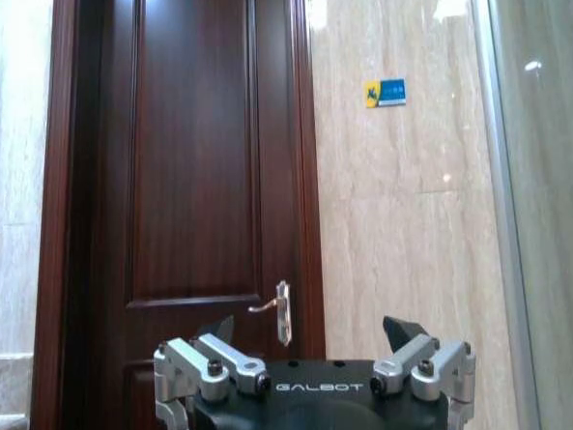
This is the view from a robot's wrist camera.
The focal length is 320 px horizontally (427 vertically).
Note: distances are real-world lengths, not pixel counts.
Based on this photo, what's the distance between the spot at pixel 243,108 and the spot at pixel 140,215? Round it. Approximately 43 cm.
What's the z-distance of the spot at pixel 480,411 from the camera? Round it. Approximately 83 cm.
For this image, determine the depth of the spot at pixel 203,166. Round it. Approximately 106 cm.
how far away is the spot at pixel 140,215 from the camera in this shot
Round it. Approximately 106 cm.
